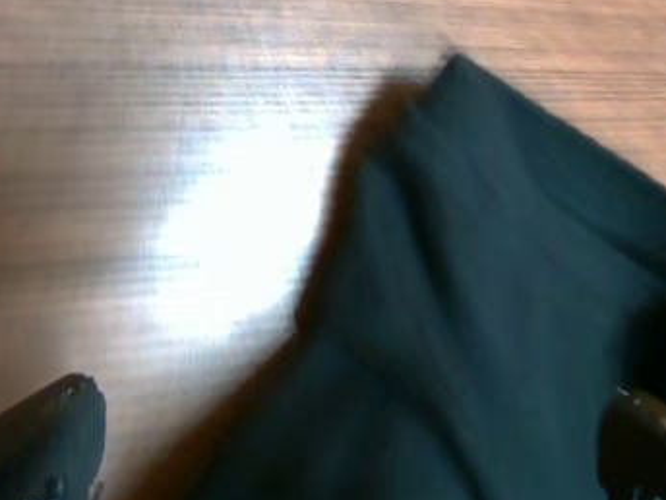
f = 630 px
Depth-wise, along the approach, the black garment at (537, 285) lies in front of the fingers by 7.3 cm.
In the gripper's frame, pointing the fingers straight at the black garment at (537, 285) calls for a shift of 5.0 cm to the right and 2.8 cm down.
